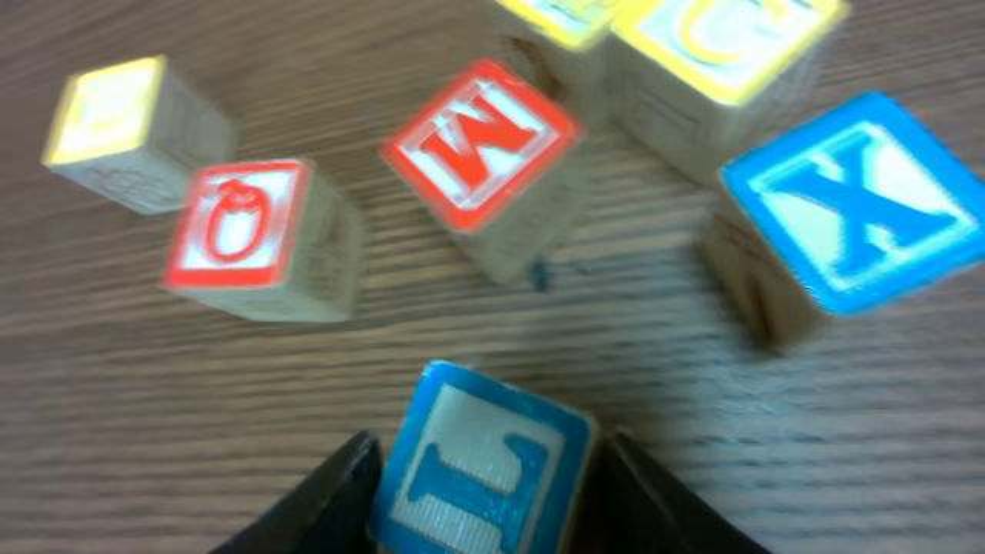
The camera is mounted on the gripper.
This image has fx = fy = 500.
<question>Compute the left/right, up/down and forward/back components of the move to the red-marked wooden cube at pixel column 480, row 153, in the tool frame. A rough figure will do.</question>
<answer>left by 1mm / up by 53mm / forward by 24mm</answer>
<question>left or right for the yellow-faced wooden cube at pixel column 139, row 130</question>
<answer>left</answer>
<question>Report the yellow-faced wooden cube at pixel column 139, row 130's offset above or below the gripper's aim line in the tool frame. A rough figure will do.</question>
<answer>up by 52mm</answer>
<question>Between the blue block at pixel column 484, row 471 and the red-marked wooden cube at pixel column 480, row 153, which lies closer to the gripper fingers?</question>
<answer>the blue block</answer>
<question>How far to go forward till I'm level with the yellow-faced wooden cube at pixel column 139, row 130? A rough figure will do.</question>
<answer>~58mm</answer>
